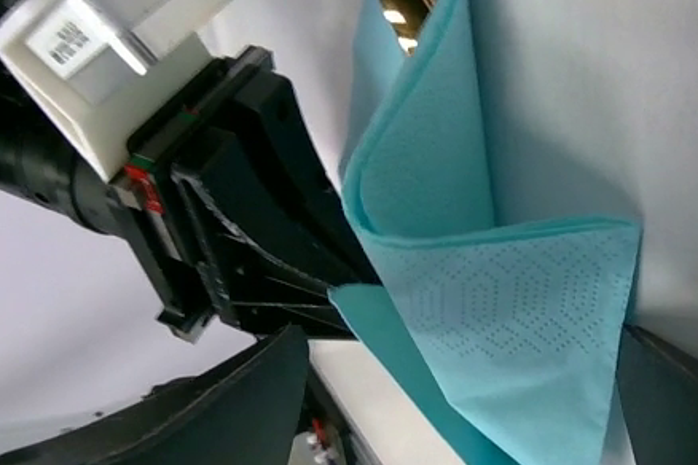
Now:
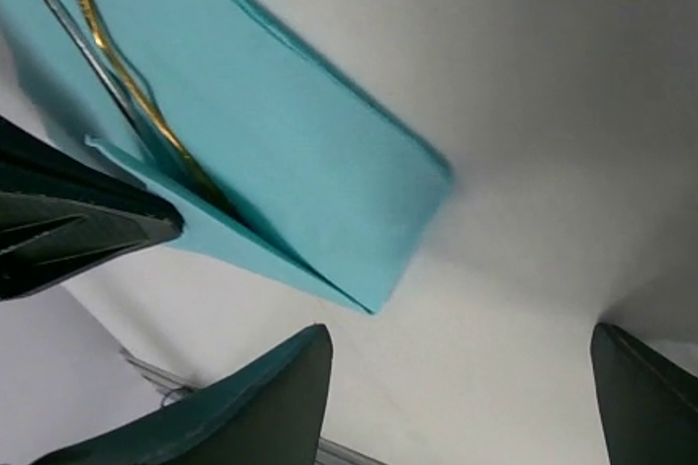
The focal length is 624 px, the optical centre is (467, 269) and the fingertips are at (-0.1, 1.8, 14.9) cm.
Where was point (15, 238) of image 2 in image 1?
[288, 296]
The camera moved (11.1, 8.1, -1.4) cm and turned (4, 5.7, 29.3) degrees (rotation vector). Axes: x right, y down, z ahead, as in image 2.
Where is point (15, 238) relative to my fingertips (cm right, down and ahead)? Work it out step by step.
Same point in image 1: (288, 296)
Lens distortion: small
Without the rotation = (288, 296) rotated by (-4, -5.7, -29.3) degrees = (268, 444)
Shift in x = 268 - 15 = 253 px
Pixels from centre = 268 - 467 = -199 px
Depth = (focal length * move right - pixels from centre * move ahead) / shift = (624 * 11.1 - (-199) * (-1.4)) / 253 = (6926.4 - 278.6) / 253 = 6647.8 / 253 = 26.3 cm
Right of the camera: about -19.3 cm
Down from the camera: about -1.3 cm
From the fingertips = (right, down, depth) - fingertips = (-19.3, -1.3, 26.3) - (-0.1, 1.8, 14.9) = (-19.2, -3.1, 11.4) cm
Between the fingers? no
